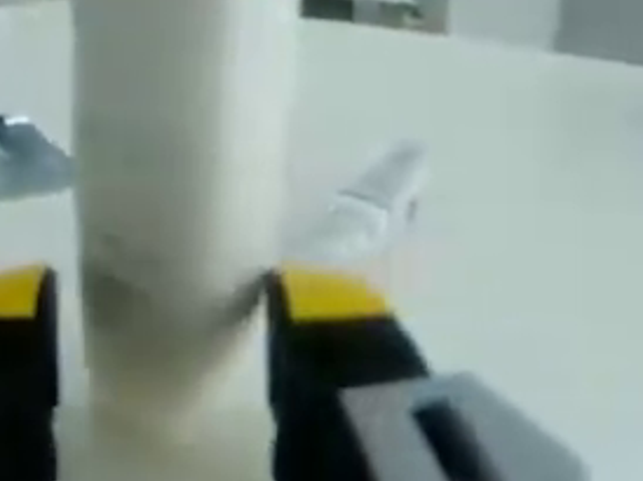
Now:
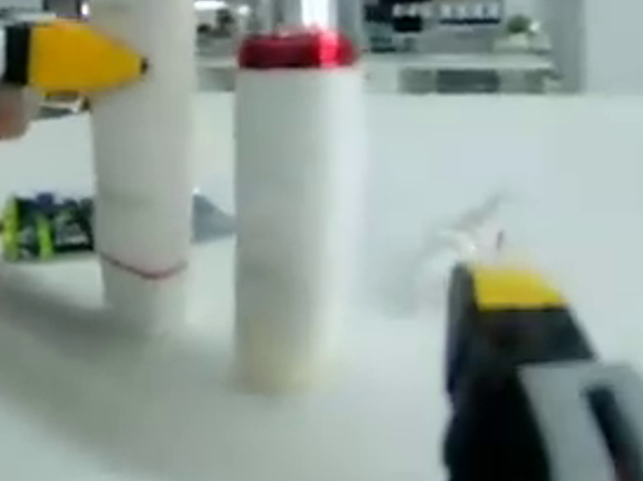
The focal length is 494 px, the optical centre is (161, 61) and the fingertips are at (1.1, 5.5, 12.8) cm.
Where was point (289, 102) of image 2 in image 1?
[165, 11]
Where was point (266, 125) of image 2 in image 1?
[123, 40]
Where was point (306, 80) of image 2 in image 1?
out of view
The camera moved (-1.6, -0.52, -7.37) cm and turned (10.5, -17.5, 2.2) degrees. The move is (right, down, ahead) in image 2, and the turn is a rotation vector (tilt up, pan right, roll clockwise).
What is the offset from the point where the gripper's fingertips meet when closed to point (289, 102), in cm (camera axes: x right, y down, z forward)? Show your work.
In image 1: (165, 11)
Lens distortion: too large to triangulate
Estimated depth ≈ 14.9 cm
Right of the camera ≈ 4.0 cm
Down from the camera ≈ 1.3 cm
From the fingertips = (right, down, depth) − fingertips = (4.0, 1.3, 14.9) − (1.1, 5.5, 12.8) = (2.9, -4.2, 2.1) cm
Would the fingertips close on that exact spot? no
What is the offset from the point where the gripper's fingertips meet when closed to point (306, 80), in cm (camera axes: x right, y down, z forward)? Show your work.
In image 1: out of view, so can't triangulate
Estimated depth ≈ 14.7 cm
Right of the camera = (x − centre x) × depth ÷ focal length = (306 − 161) × 14.7 ÷ 494 = 4.3 cm
Down from the camera = (y − centre y) × depth ÷ focal length = (80 − 61) × 14.7 ÷ 494 = 0.6 cm
From the fingertips = (right, down, depth) − fingertips = (4.3, 0.6, 14.7) − (1.1, 5.5, 12.8) = (3.2, -4.9, 1.9) cm
Would the fingertips close on that exact spot? no
